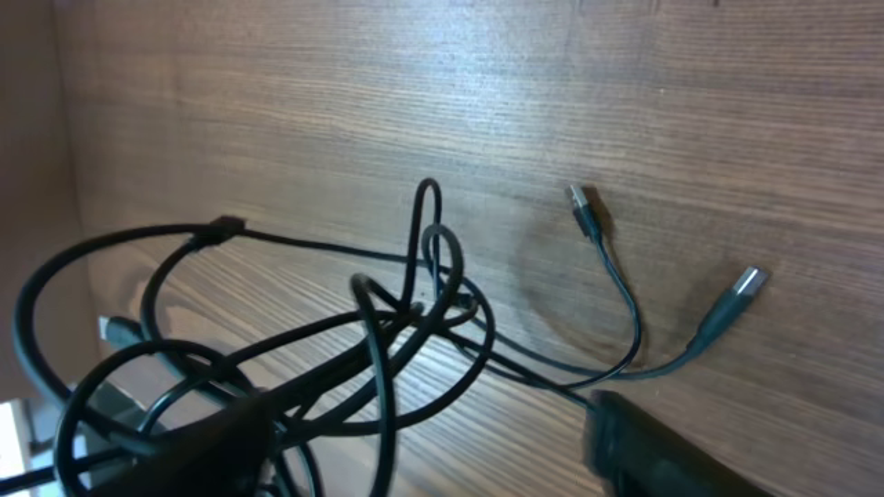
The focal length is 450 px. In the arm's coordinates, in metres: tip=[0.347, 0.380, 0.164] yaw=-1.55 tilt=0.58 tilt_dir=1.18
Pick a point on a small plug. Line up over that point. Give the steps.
Small plug: pixel (584, 214)
Going straight down, the gripper lands at: (605, 257)
Error right in the picture ≈ -0.012 m
Error up in the picture ≈ 0.022 m
Picture right, in the arm's axes = (cos(yaw), sin(yaw)) = (cos(-1.55), sin(-1.55)) = (0.021, -1.000)
Picture up, in the arm's axes = (-sin(yaw), cos(yaw)) = (1.000, 0.021)
Move = error right · picture right + error up · picture up = -0.012 · (0.021, -1.000) + 0.022 · (1.000, 0.021) = (0.022, 0.012) m
Goal = tip + move = (0.347, 0.380) + (0.022, 0.012) = (0.369, 0.392) m
Distance to move = √(0.022² + 0.012²) = 0.025 m
Lined up before the move (within 0.02 m)? 0.025 ≥ 0.02, so no
